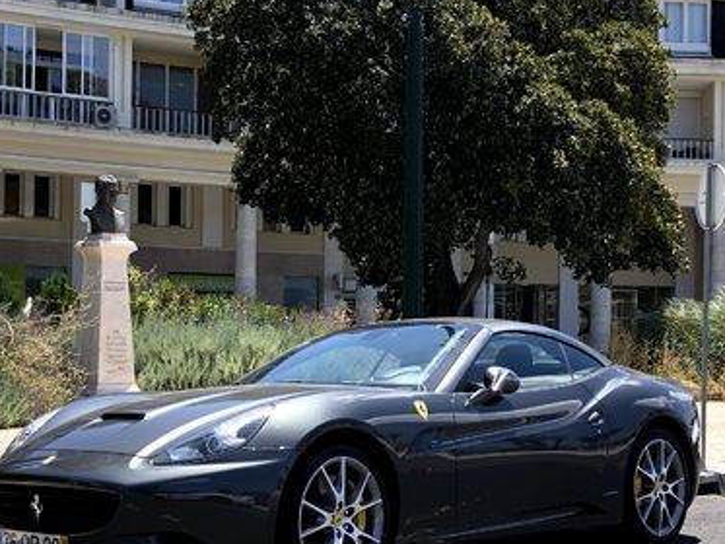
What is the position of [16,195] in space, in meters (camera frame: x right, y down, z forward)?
(-9.98, -2.21, 38.76)

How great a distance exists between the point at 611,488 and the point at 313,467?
241 centimetres

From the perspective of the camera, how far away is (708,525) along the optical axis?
9830mm

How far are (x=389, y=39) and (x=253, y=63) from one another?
94.1 inches

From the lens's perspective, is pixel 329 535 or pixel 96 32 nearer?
pixel 329 535

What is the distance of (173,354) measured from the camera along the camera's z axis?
1714 centimetres

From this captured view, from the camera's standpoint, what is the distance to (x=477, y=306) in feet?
139

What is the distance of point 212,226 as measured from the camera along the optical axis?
136ft

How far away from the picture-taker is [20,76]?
117ft

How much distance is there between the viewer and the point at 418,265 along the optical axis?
476 inches

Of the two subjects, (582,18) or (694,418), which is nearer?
(694,418)

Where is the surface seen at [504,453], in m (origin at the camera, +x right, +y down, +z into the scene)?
(0.79, 1.02, 7.51)

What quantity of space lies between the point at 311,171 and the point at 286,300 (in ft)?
65.5

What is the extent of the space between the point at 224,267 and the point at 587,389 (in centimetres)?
3384

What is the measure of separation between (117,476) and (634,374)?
394cm

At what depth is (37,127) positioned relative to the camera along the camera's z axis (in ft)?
114

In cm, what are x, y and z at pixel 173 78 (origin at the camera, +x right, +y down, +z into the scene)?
(-570, -584, 4063)

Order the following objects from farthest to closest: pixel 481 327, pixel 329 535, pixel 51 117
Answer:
pixel 51 117, pixel 481 327, pixel 329 535

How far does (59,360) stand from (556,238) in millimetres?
9867

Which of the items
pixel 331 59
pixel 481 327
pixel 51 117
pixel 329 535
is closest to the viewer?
pixel 329 535

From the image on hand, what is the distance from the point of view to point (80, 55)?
1441 inches

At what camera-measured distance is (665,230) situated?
25370 mm

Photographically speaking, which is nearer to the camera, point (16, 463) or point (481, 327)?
point (16, 463)
